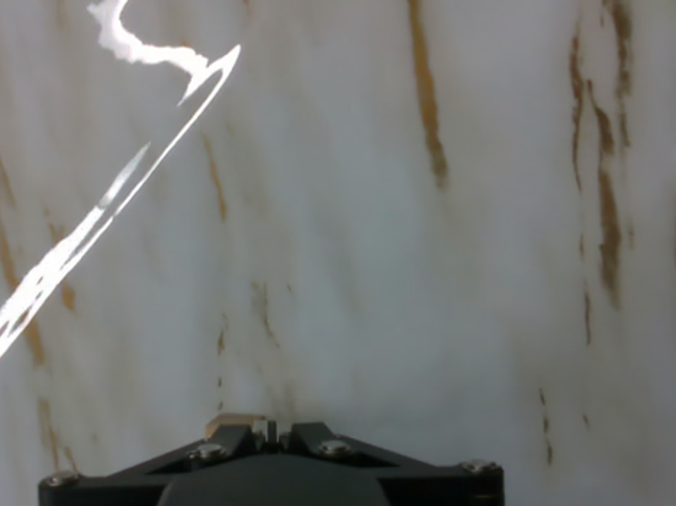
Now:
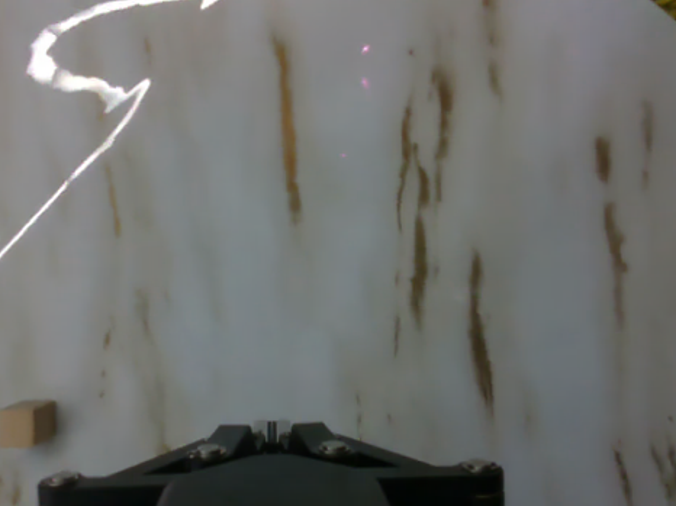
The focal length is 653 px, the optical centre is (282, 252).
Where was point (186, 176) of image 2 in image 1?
[302, 142]
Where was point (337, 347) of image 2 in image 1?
[506, 335]
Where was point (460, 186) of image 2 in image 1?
[655, 126]
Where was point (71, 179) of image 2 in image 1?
[160, 158]
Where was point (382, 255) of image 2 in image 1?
[557, 219]
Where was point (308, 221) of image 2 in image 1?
[458, 184]
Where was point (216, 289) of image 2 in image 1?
[348, 274]
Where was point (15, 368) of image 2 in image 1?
[111, 383]
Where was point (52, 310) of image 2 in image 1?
[152, 312]
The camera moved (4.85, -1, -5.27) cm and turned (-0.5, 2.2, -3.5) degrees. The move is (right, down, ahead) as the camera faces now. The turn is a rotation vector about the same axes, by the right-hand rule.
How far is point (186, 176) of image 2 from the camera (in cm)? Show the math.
Match in image 1: (302, 142)
Lens distortion: small
Without the rotation = (302, 142) rotated by (0.5, -2.2, 3.5) degrees = (284, 137)
Shift in x = 284 - 186 = 98 px
Pixels from centre = 284 - 282 = 2 px
Depth = (focal length * move right - pixels from centre * move ahead) / shift = (653 * 4.85 - 2 * (-5.27)) / 98 = (3167.05 - (-10.54)) / 98 = 3177.59 / 98 = 32.4 cm
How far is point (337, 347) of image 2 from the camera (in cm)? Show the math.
Match in image 1: (506, 335)
Lens distortion: small
Without the rotation = (506, 335) rotated by (0.5, -2.2, 3.5) degrees = (473, 341)
Shift in x = 473 - 337 = 136 px
Pixels from centre = 473 - 282 = 191 px
Depth = (focal length * move right - pixels from centre * move ahead) / shift = (653 * 4.85 - 191 * (-5.27)) / 136 = (3167.05 - (-1006.57)) / 136 = 4173.62 / 136 = 30.7 cm
